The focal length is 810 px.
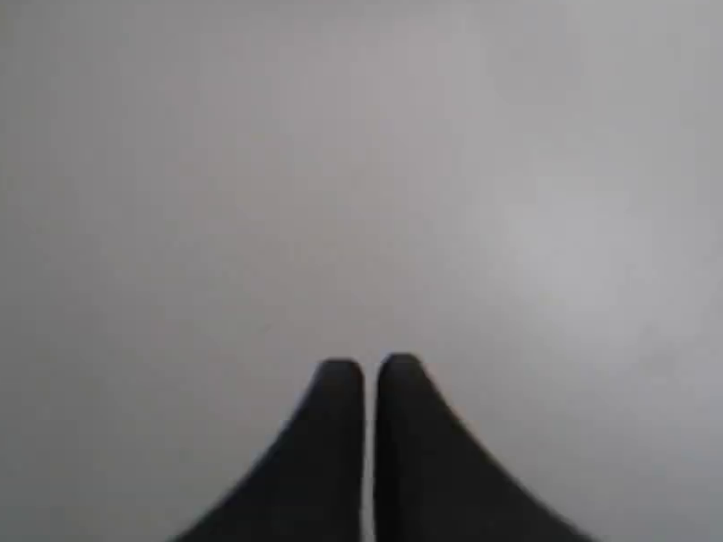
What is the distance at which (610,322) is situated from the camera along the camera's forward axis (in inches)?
8.45

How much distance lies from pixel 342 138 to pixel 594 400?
0.100 meters

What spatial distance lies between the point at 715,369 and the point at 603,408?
3.1 centimetres

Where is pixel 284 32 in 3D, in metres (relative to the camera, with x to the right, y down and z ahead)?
(-0.024, -0.075, 0.249)

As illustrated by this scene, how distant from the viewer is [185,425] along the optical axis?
21.3cm

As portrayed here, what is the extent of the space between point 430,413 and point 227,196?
0.482 ft

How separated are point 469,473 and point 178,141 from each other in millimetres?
178

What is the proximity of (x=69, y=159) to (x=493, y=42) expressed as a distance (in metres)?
0.133

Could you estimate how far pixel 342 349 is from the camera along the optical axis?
21.6 cm

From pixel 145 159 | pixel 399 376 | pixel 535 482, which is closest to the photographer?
pixel 399 376

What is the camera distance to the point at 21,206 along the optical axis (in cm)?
23.5

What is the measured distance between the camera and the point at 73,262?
22.8 cm

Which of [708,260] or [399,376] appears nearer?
[399,376]

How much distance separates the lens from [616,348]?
21.2cm

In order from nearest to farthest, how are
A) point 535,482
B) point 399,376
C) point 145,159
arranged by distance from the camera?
point 399,376
point 535,482
point 145,159

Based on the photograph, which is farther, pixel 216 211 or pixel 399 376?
pixel 216 211

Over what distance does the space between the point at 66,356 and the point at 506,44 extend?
156 millimetres

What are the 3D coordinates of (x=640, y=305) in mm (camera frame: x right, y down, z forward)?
(74, 9, 216)

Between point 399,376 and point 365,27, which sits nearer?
point 399,376

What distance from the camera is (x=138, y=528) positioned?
206mm

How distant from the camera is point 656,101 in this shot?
9.24 inches

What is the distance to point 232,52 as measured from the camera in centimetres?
24.8

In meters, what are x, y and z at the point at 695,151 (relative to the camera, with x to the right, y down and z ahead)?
(0.095, -0.034, 0.229)
